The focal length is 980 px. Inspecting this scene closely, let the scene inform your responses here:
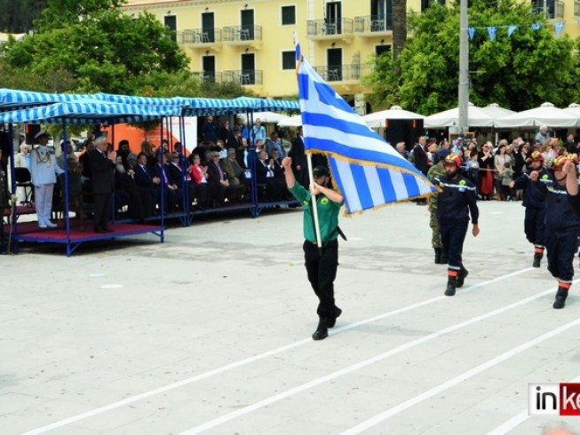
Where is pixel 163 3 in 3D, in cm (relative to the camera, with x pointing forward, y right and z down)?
(6543, -837, -1424)

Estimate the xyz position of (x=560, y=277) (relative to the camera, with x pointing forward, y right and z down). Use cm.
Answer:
(1200, 332, 74)

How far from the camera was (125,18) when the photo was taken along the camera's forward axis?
49804mm

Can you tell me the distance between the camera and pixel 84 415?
763cm

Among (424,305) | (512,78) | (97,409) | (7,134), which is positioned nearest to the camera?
(97,409)

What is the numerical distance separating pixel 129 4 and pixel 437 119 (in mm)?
39778

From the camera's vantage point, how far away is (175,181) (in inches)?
844

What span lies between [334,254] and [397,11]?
87.5 ft

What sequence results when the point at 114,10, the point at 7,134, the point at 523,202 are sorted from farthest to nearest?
the point at 114,10, the point at 7,134, the point at 523,202

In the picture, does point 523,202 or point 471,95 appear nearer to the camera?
point 523,202

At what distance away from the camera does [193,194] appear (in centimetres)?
2181

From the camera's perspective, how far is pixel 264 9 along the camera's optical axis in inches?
2467

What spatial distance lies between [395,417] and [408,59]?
119 feet

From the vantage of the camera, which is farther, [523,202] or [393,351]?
[523,202]

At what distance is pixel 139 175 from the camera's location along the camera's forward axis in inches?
792

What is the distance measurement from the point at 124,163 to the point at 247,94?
32.4m

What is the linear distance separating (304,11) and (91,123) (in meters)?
43.4

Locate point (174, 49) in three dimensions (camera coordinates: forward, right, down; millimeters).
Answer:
(51320, -6009, -8763)

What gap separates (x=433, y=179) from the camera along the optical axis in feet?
44.4

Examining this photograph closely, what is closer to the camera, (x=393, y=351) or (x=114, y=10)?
(x=393, y=351)

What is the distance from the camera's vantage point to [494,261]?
51.7ft

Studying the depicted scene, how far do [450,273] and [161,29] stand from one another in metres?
40.2

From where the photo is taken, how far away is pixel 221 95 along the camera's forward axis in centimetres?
4733
